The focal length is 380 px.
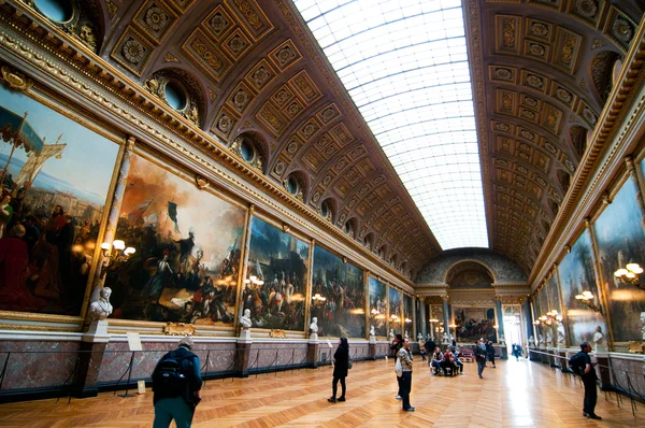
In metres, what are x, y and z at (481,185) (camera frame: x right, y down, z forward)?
(11.70, -2.10, 27.92)

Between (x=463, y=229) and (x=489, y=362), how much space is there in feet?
44.0

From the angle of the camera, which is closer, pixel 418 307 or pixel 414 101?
pixel 414 101

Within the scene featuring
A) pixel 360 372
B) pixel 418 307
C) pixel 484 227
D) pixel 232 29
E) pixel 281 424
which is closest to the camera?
pixel 281 424

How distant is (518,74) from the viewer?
13977 mm

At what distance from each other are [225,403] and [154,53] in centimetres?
1012

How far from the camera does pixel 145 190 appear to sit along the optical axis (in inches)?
442

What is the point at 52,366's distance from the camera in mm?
8266

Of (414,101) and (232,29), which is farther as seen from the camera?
(414,101)

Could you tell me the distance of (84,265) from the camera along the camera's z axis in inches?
363

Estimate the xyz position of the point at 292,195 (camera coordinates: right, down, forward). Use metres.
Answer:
(-1.51, -0.96, 19.31)

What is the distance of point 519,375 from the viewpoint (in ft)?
57.9

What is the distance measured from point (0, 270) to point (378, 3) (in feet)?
44.2

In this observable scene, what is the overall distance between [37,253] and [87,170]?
7.87ft

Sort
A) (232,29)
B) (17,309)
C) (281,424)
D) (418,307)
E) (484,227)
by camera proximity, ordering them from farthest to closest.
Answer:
(418,307)
(484,227)
(232,29)
(17,309)
(281,424)

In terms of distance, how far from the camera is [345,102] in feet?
57.1

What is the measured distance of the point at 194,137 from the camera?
1296 cm

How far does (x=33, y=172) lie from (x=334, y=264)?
679 inches

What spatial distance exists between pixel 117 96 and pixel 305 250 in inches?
468

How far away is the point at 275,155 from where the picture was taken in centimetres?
1739

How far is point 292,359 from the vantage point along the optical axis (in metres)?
17.5

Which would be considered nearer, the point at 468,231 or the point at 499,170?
the point at 499,170

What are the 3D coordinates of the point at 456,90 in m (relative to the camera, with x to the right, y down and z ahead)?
(6.43, -5.92, 18.19)
